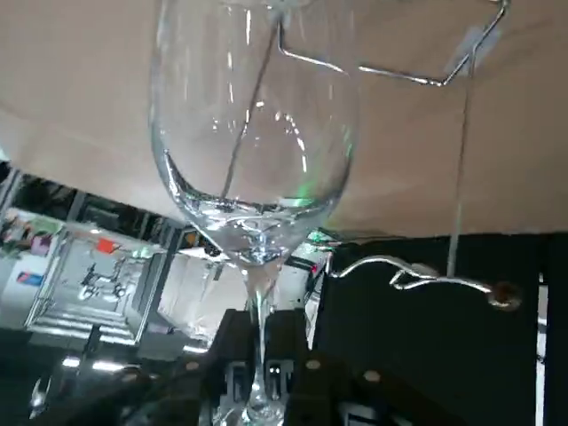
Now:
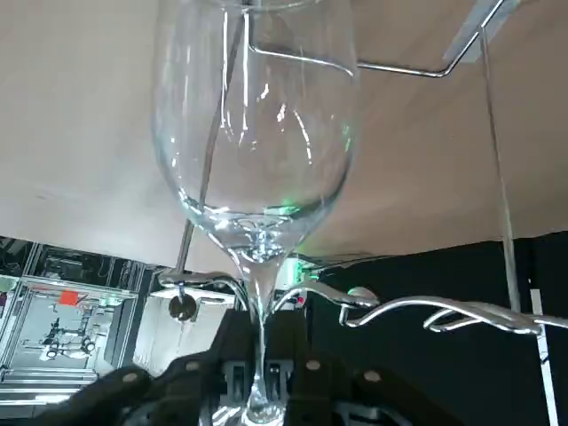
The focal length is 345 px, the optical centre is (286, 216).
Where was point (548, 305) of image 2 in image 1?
[552, 302]
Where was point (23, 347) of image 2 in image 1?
[63, 285]
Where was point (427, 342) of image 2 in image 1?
[429, 321]
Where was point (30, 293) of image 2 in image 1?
[71, 237]
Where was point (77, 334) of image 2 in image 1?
[110, 280]
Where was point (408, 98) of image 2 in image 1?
[415, 99]
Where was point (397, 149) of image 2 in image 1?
[406, 141]
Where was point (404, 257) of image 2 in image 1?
[417, 240]
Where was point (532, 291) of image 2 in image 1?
[541, 286]
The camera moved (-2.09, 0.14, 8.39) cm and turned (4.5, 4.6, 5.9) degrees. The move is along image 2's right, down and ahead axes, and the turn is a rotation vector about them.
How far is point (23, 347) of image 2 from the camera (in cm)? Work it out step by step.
In image 1: (63, 285)
Lens distortion: small
Without the rotation = (63, 285) rotated by (-4.5, -4.6, -5.9) degrees = (26, 345)
Shift in x = 26 - 23 = 3 px, too small to triangulate
Estimated depth ≈ 397.6 cm
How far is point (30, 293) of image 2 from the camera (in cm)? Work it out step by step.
In image 1: (71, 237)
Lens distortion: small
Without the rotation = (71, 237) rotated by (-4.5, -4.6, -5.9) degrees = (33, 291)
Shift in x = 33 - 30 = 3 px, too small to triangulate
Estimated depth ≈ 398.2 cm
